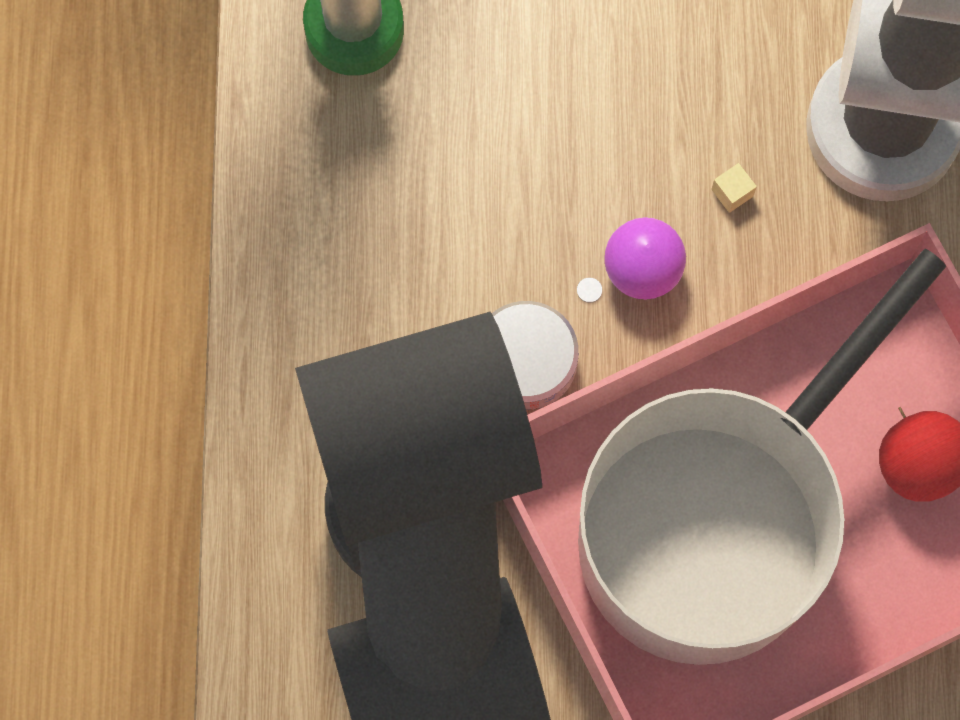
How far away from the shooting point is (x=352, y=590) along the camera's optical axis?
188.3 centimetres

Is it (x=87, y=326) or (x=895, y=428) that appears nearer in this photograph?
(x=895, y=428)

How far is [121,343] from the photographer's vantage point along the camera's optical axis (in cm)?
271.0

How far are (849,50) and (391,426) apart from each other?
0.722 m

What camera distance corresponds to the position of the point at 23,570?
2.642 m

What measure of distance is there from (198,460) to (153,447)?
54 mm

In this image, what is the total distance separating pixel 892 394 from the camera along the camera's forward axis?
1.922 metres

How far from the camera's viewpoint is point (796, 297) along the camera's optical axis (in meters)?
1.882

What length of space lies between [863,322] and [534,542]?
0.305m

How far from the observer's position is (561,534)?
74.48 inches

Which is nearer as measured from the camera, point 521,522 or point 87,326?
point 521,522

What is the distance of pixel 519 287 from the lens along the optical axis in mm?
1949

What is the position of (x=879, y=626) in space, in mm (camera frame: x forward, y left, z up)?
(1872, -318, -212)

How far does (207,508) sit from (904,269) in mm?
607

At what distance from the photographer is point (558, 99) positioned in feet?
6.534

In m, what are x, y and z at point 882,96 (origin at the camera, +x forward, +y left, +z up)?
(1.794, -0.307, 0.201)
